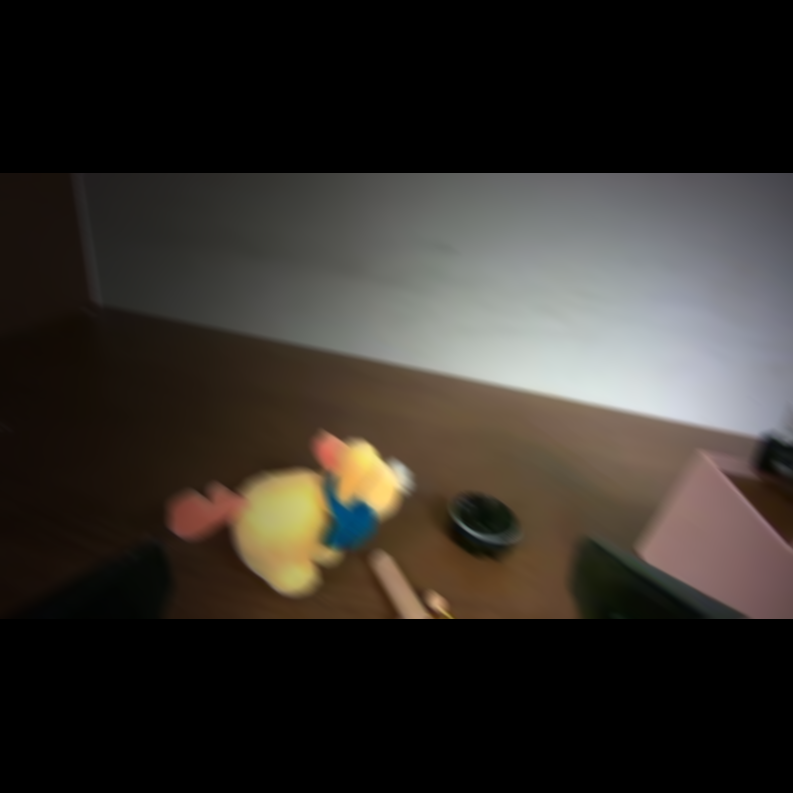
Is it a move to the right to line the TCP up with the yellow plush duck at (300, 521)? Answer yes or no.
No
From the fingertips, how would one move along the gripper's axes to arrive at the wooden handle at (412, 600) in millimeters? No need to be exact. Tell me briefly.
25 mm to the right, 157 mm down and 120 mm forward to get there.
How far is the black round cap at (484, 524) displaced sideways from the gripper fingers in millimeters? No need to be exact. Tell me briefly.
About 89 mm to the right.
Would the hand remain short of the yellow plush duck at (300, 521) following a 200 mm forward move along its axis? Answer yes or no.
No
